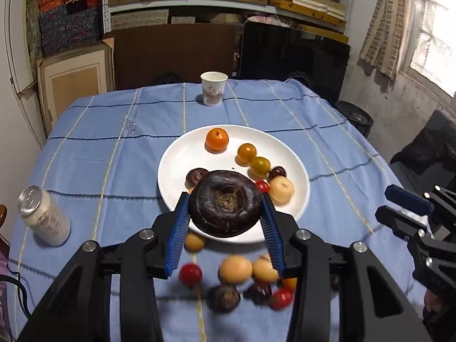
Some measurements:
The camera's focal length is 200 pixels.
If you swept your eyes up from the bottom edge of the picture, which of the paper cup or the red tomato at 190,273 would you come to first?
the red tomato
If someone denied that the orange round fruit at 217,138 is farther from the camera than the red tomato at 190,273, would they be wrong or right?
wrong
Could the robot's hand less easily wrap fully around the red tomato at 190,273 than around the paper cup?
no
